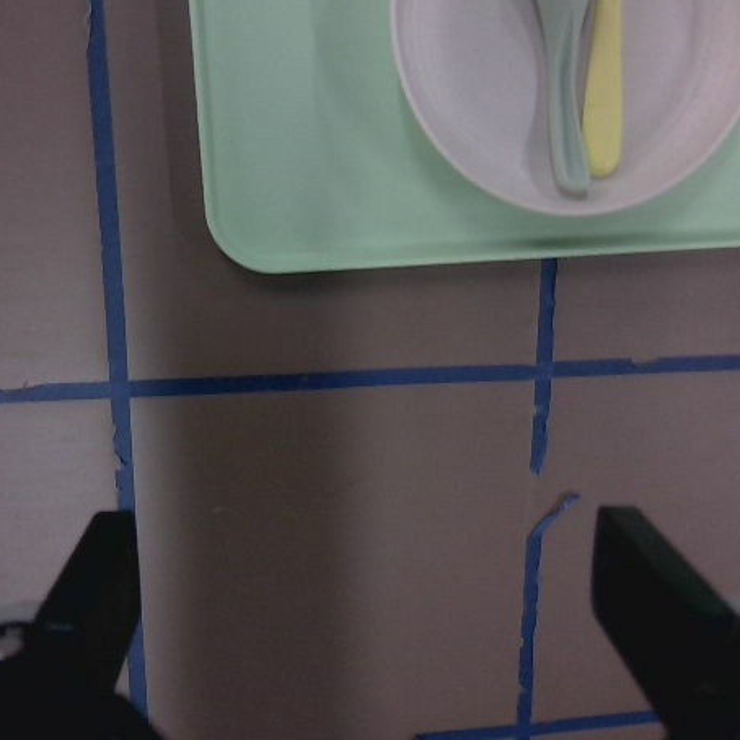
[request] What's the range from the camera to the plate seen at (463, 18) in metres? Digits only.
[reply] 0.382
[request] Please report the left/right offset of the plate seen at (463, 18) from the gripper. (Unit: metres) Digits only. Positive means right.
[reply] +0.060
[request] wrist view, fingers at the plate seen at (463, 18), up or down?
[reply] up
